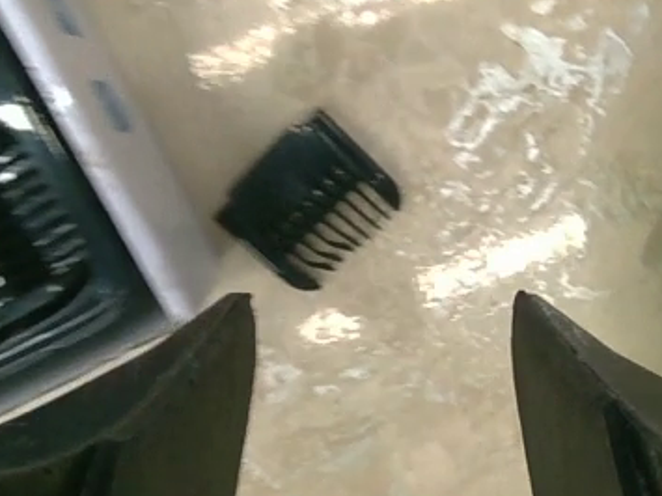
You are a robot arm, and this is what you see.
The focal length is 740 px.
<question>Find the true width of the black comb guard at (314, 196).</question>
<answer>5 cm.</answer>
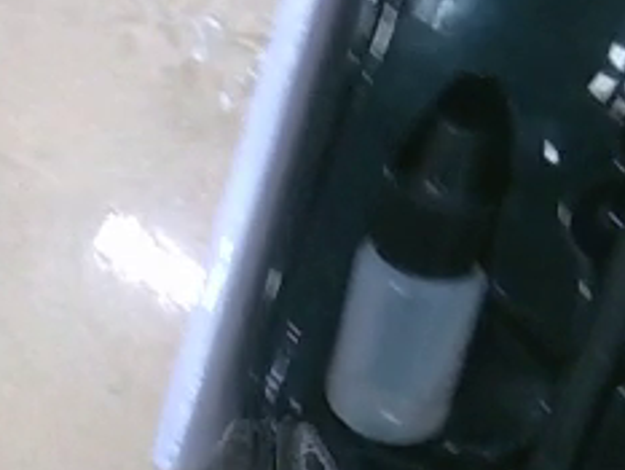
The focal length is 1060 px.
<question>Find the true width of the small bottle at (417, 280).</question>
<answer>2 cm.</answer>
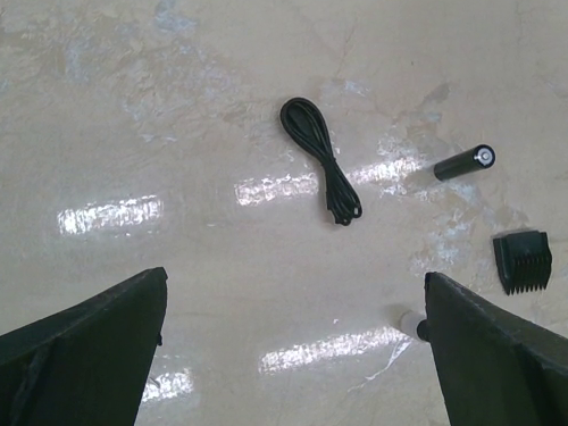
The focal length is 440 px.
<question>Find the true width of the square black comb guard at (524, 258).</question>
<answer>5 cm.</answer>
